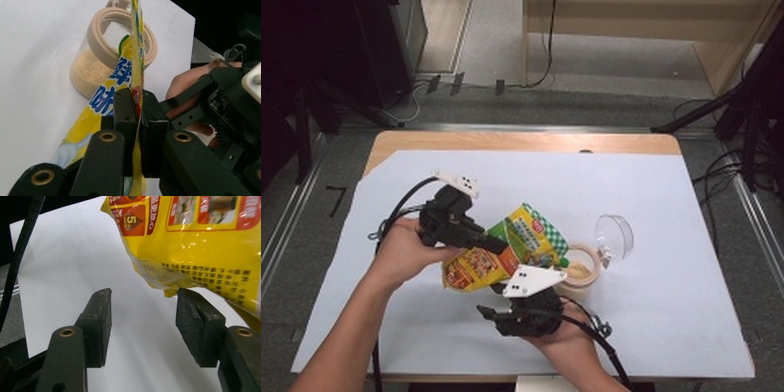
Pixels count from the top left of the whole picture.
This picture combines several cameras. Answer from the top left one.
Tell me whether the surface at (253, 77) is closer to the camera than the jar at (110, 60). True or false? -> true
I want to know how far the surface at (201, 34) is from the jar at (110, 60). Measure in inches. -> About 54.8 inches, straight-line.
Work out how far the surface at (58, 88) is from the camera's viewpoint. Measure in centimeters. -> Estimated at 25.3 centimeters.
